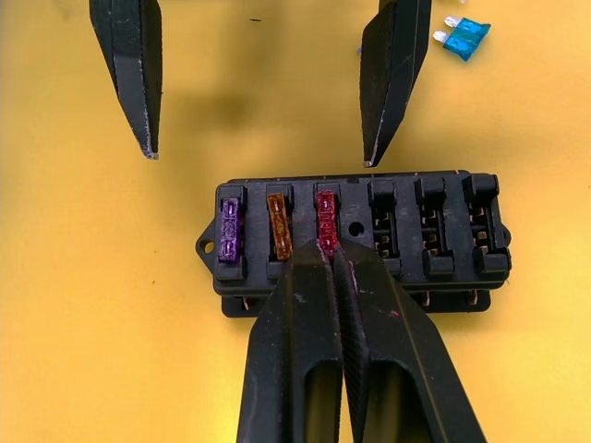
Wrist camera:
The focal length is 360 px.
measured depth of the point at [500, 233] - 0.108 meters.
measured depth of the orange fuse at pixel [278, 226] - 0.112 meters.
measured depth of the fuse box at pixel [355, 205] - 0.115 meters.
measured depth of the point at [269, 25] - 0.163 meters.
